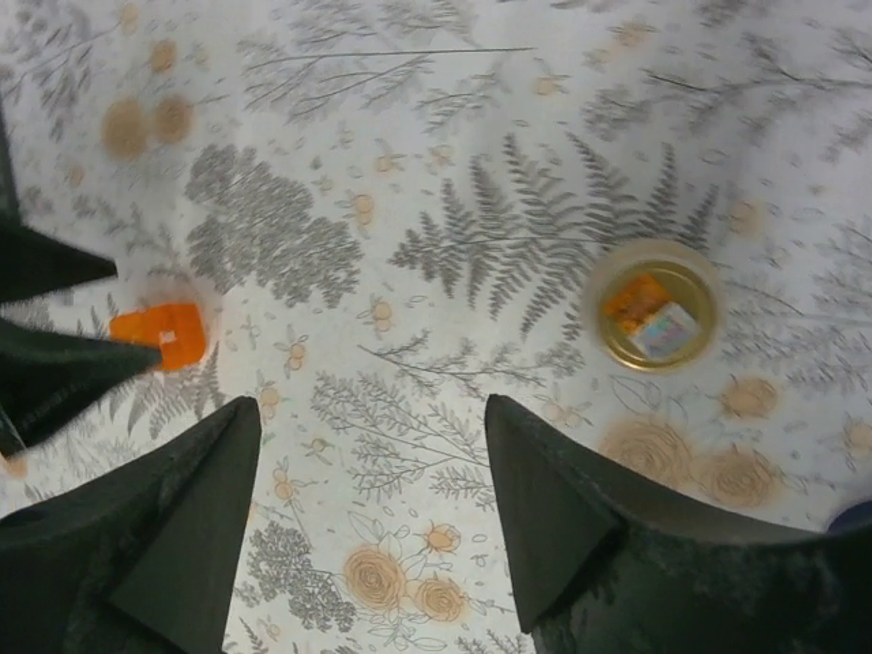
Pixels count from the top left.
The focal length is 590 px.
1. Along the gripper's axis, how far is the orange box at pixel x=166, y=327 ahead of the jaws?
15.5 cm
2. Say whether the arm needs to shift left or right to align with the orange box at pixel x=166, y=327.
left
